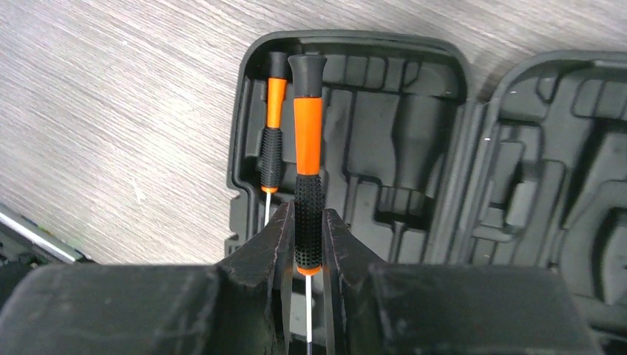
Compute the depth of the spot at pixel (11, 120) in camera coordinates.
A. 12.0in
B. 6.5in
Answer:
A. 12.0in
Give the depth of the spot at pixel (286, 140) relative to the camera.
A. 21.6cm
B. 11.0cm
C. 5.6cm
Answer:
A. 21.6cm
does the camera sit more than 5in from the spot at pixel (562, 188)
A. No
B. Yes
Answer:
B. Yes
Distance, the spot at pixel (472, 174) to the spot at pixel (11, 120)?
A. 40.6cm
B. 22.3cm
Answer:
A. 40.6cm
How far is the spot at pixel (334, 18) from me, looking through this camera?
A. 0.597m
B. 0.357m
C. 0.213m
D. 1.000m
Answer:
C. 0.213m
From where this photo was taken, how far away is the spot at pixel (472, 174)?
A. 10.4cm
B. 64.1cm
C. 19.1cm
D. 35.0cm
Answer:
C. 19.1cm
